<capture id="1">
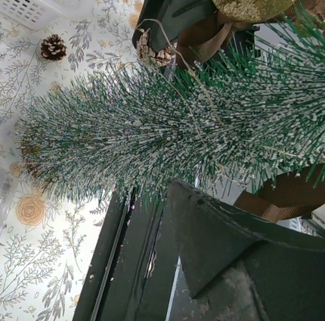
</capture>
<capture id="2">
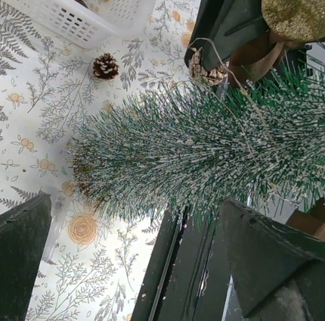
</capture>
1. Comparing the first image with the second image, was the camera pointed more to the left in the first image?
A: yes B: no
B
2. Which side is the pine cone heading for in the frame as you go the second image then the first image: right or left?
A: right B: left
B
